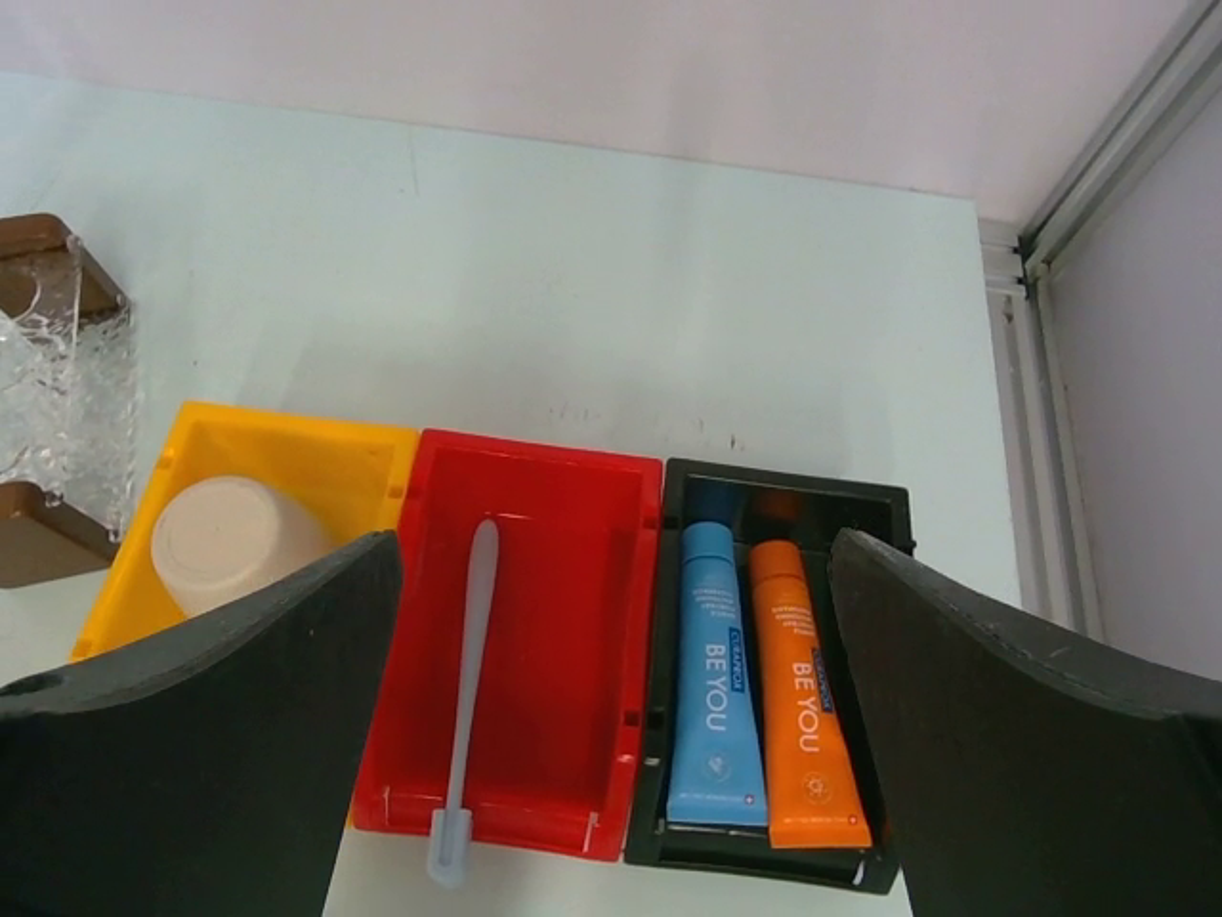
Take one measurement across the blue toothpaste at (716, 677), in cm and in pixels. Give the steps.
Real span: about 14.6 cm
Opposite edges: (716, 524), (716, 824)
Apparent span = 824 - 524 = 300 px
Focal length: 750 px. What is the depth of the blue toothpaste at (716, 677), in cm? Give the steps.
Distance from the camera = focal length * real span / apparent span = 750 * 14.6 / 300 = 36.5 cm
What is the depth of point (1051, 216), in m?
0.56
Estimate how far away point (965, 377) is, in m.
0.49
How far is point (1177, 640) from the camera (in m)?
0.42
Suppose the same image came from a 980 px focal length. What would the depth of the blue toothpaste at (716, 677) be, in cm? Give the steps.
Distance from the camera = focal length * real span / apparent span = 980 * 14.6 / 300 = 47.7 cm
